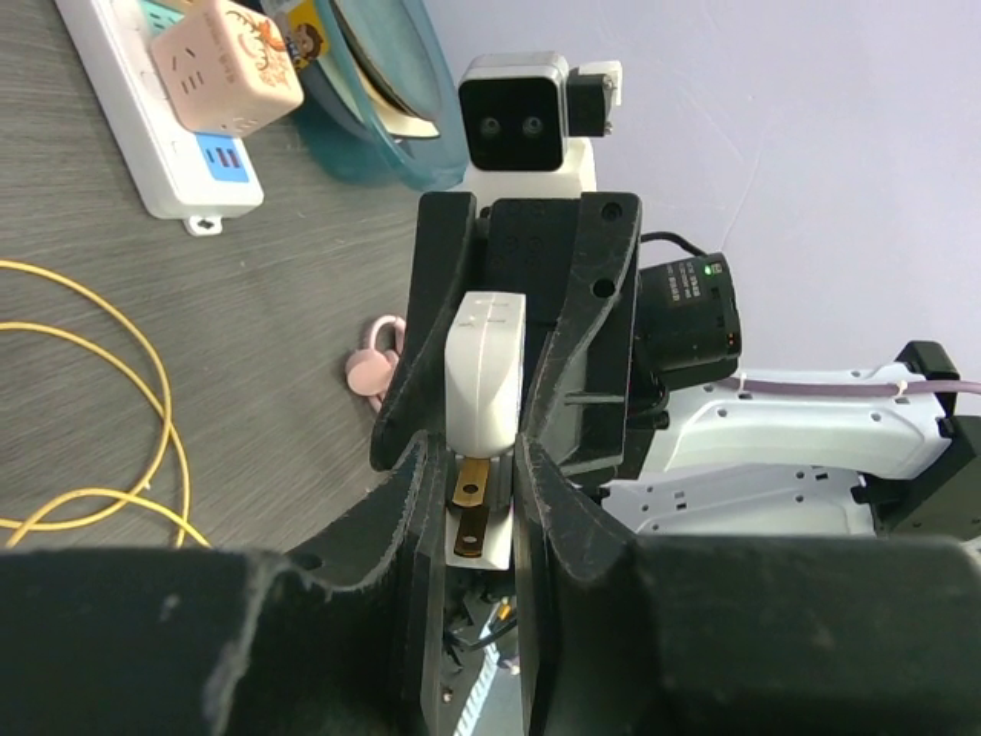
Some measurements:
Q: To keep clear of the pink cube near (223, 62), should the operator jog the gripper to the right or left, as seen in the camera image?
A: right
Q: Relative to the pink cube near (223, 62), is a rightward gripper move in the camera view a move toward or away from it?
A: away from
